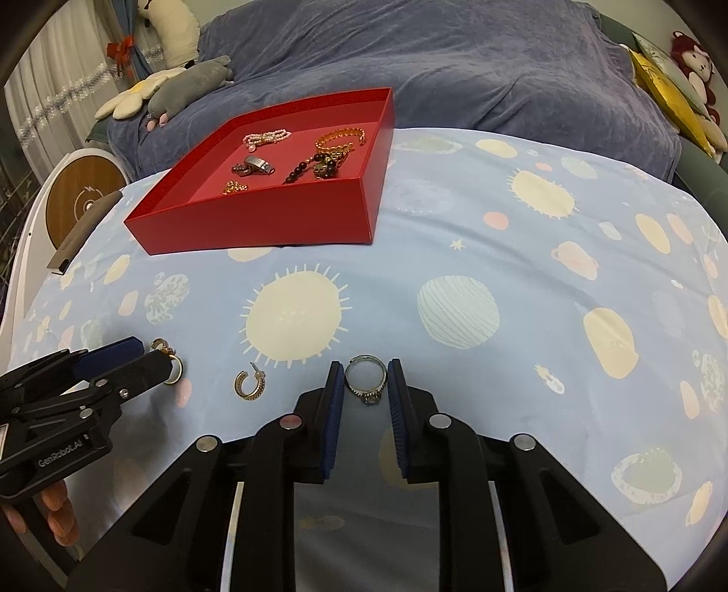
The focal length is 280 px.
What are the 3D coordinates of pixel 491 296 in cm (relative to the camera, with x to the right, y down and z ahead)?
(7.3, 0.0, 15.0)

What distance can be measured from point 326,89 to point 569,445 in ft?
2.789

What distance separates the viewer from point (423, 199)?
20.7cm

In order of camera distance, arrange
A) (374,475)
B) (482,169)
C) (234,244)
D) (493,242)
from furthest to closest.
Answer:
(482,169)
(234,244)
(493,242)
(374,475)

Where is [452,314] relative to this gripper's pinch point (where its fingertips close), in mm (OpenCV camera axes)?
(47, -26, 18)

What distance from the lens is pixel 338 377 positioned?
0.366 feet

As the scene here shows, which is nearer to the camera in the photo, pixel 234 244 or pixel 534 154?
pixel 234 244

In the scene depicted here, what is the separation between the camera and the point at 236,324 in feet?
0.535

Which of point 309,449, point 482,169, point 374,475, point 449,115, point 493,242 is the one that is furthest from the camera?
point 449,115

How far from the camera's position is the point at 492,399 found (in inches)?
4.59

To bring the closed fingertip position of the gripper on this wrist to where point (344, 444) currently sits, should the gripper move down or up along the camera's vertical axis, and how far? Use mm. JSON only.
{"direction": "down", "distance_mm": 31}

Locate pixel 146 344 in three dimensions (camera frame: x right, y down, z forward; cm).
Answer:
(-16.4, 3.7, 16.3)

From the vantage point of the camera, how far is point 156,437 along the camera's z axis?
120 millimetres

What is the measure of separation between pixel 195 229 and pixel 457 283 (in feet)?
0.649

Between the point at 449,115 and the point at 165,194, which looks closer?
the point at 165,194

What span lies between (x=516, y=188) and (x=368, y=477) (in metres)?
0.243

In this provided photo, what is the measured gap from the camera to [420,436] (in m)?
0.076

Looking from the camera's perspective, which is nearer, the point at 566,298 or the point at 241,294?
the point at 566,298

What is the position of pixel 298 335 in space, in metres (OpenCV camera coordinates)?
(-0.037, 0.022, 0.153)

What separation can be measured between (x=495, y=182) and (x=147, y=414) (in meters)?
0.324

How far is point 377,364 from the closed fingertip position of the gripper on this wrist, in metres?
0.010

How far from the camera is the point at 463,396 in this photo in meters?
0.121

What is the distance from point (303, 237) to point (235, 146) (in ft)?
0.947

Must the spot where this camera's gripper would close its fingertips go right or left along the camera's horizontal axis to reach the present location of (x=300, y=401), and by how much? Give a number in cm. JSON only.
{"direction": "left", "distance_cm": 2.4}

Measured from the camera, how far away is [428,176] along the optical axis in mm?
226

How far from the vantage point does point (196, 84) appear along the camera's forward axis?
77.2cm

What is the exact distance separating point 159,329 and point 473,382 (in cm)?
21.2
